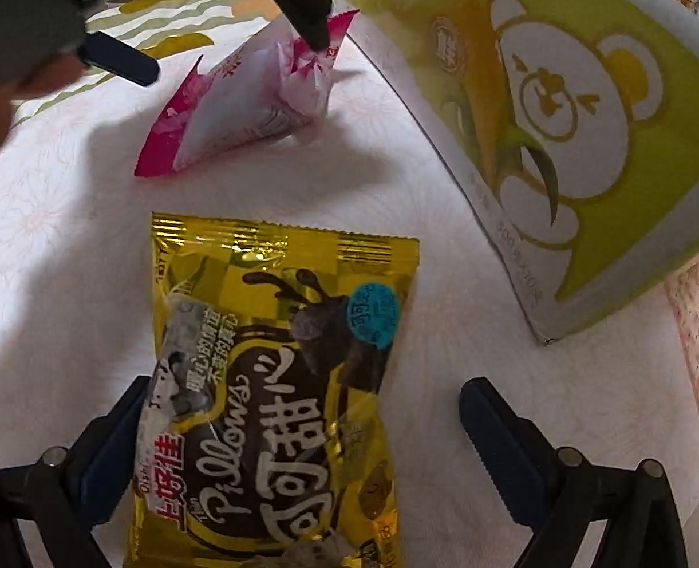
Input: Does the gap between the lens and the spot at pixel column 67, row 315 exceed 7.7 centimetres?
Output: Yes.
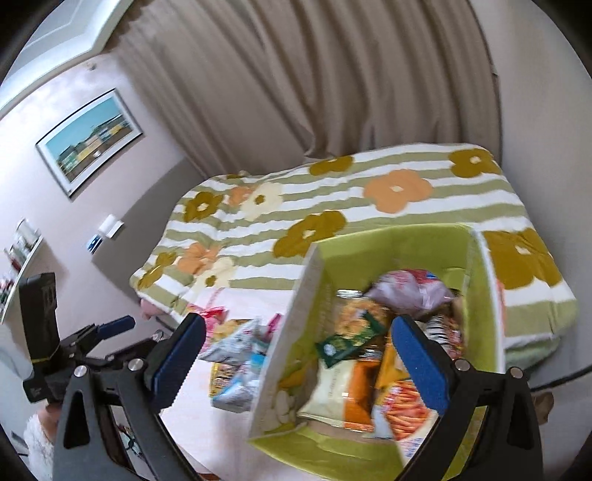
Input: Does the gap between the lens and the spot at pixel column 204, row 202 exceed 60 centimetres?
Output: Yes.
